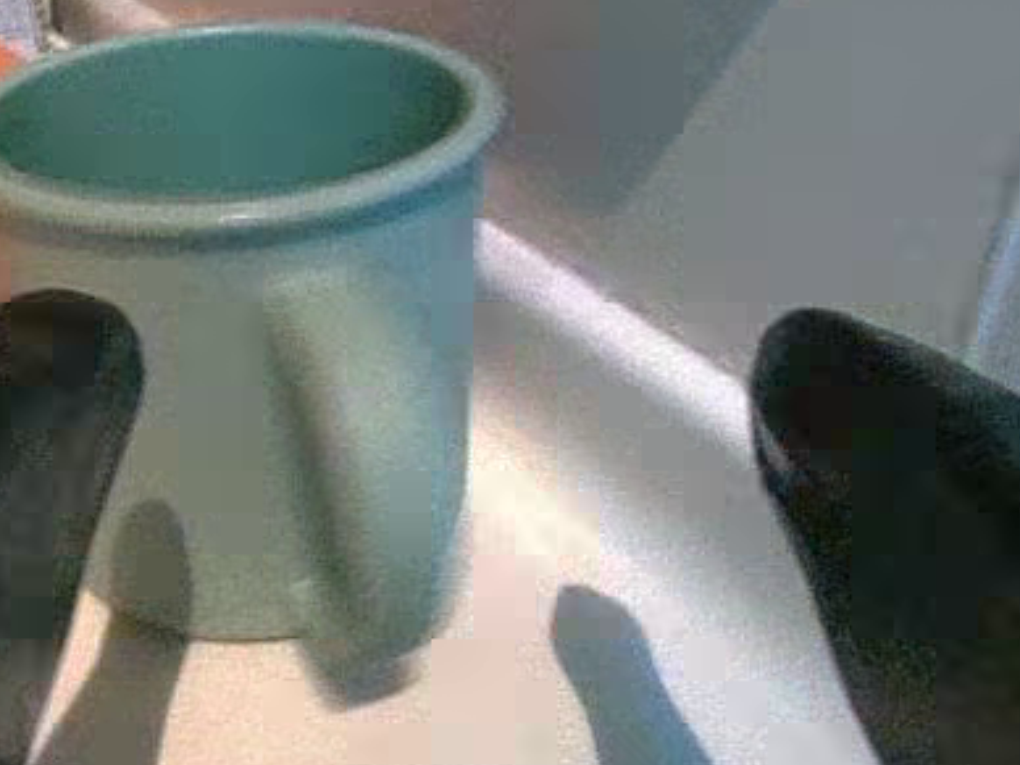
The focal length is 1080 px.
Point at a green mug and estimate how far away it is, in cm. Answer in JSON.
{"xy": [337, 371], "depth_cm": 14.3}
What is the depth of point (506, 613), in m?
0.18
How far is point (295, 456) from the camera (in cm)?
15.1
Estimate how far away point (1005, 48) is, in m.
0.12
